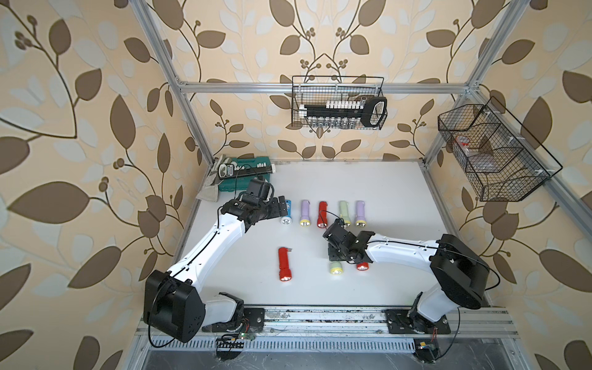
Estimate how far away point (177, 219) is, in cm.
98.2
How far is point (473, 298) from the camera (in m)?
0.434
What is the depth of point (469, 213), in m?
0.966
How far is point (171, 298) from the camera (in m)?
0.450
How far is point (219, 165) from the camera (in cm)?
112.4
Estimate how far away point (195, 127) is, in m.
1.073
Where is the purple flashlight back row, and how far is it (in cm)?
(305, 221), 96.8 cm
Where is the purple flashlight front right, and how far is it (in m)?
(360, 221), 0.961 m
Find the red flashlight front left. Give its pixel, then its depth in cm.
(285, 273), 82.4 cm
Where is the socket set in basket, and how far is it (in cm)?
(371, 111), 84.8 cm
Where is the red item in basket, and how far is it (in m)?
(463, 141), 0.816 m
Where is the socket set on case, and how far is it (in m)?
(224, 171), 1.096 m
